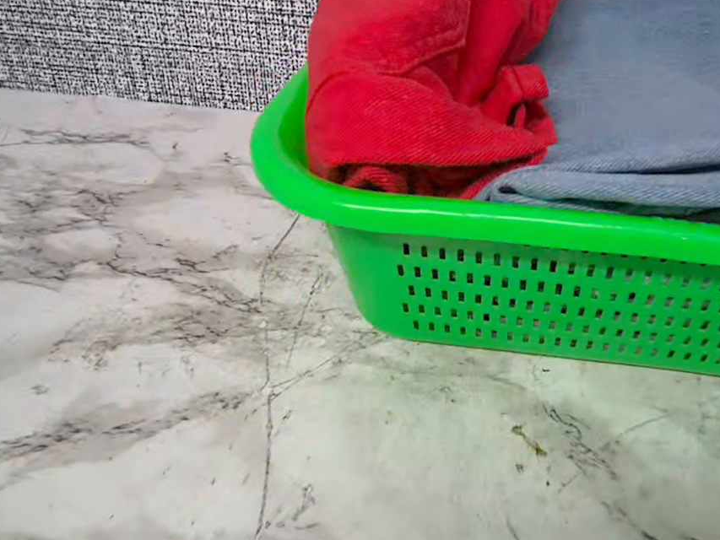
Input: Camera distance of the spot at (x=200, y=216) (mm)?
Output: It's roughly 400 mm from the lens.
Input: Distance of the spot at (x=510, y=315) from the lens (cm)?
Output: Maybe 24 cm.
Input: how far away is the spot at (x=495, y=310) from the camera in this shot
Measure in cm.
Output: Estimated at 24 cm.
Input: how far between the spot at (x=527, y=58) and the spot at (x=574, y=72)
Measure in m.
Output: Looks like 0.03 m.
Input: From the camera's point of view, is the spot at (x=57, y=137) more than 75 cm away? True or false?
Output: false
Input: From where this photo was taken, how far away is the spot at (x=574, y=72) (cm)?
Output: Its depth is about 31 cm.
